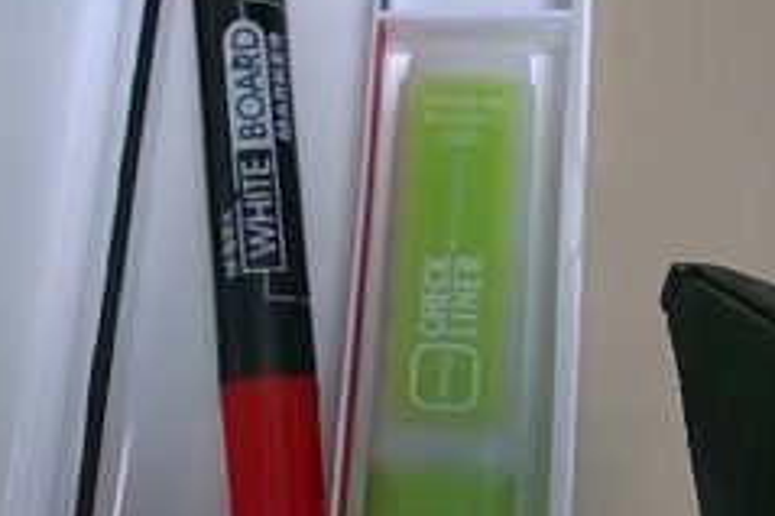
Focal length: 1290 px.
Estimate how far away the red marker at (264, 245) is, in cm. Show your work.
Physical size ≈ 1.6 cm
Endpoints: (217, 249), (304, 243)
Apparent size = √((304 − 217)² + (249 − 243)²) = 87 px
Distance = focal length × physical size ÷ apparent size = 1290 × 1.6 ÷ 87 = 23.7 cm
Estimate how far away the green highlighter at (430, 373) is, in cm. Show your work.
Physical size ≈ 2.2 cm
Endpoints: (384, 370), (513, 380)
Apparent size = √((513 − 384)² + (380 − 370)²) = 129 px
Distance = focal length × physical size ÷ apparent size = 1290 × 2.2 ÷ 129 = 22.0 cm
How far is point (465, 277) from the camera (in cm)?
22.6
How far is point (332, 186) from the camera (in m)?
0.246
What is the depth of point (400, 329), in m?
0.227
